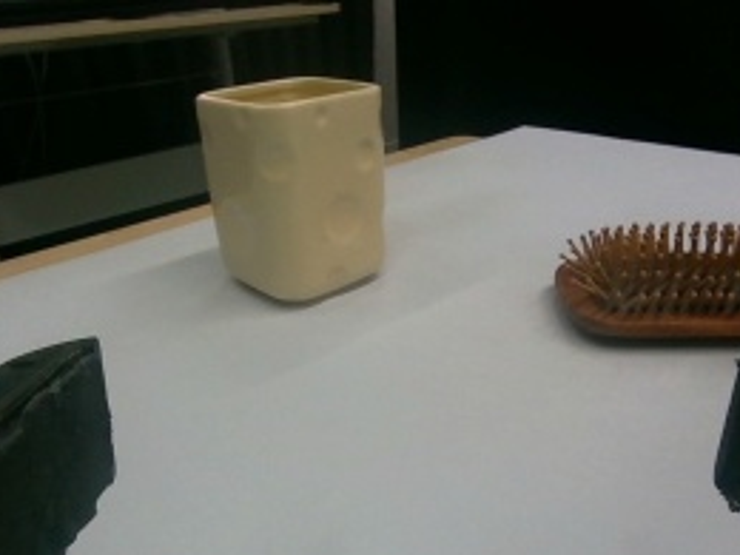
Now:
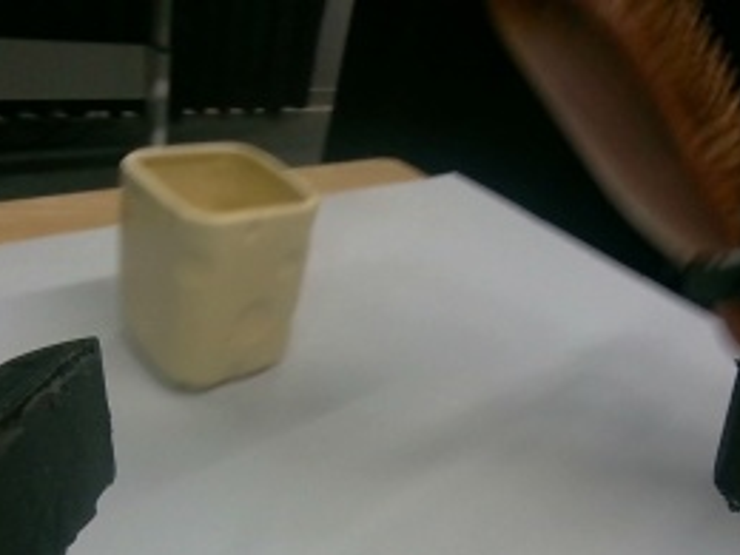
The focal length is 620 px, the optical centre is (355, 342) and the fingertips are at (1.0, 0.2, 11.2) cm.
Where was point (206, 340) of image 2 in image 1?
[304, 242]
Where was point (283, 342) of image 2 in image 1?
[380, 250]
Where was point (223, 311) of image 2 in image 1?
[311, 206]
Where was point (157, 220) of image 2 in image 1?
[232, 133]
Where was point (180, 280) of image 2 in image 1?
[264, 176]
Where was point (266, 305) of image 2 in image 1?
[353, 201]
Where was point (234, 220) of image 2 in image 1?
[302, 104]
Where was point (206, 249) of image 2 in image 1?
[280, 135]
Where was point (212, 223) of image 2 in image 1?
[279, 107]
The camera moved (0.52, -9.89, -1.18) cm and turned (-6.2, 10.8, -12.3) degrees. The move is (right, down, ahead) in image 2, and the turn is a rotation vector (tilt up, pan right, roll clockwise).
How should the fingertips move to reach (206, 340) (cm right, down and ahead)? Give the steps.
Match in image 1: (304, 242)
Lens distortion: small
Without the rotation = (304, 242) rotated by (6.2, -10.8, 12.3) degrees = (213, 146)
Disparity in y = 146 - 340 = -194 px
Pixels from centre = 146 - 342 = -196 px
Depth = (focal length * move down - pixels from centre * move ahead) / disparity = (620 * (-9.89) - (-196) * (-1.18)) / (-194) = (-6131.8 - 231.28) / (-194) = -6363.08 / (-194) = 32.8 cm
Right of the camera = (x - centre x) * depth / focal length = (206 - 355) * 32.8 / 620 = -7.9 cm
Down from the camera = (y - centre y) * depth / focal length = (340 - 342) * 32.8 / 620 = -0.1 cm
Offset = (right, down, depth) - fingertips = (-7.9, -0.1, 32.8) - (1.0, 0.2, 11.2) = (-8.9, -0.3, 21.6) cm
Between the fingers? no
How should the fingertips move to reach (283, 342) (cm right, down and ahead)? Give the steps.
Match in image 1: (380, 250)
Lens distortion: small
Without the rotation = (380, 250) rotated by (6.2, -10.8, 12.3) degrees = (290, 174)
Disparity in y = 174 - 342 = -168 px
Pixels from centre = 174 - 342 = -168 px
Depth = (focal length * move down - pixels from centre * move ahead) / disparity = (620 * (-9.89) - (-168) * (-1.18)) / (-168) = (-6131.8 - 198.24) / (-168) = -6330.04 / (-168) = 37.7 cm
Right of the camera = (x - centre x) * depth / focal length = (283 - 355) * 37.7 / 620 = -4.4 cm
Down from the camera = (y - centre y) * depth / focal length = (342 - 342) * 37.7 / 620 = 0.0 cm
Offset = (right, down, depth) - fingertips = (-4.4, 0.0, 37.7) - (1.0, 0.2, 11.2) = (-5.4, -0.2, 26.5) cm
Between the fingers? no
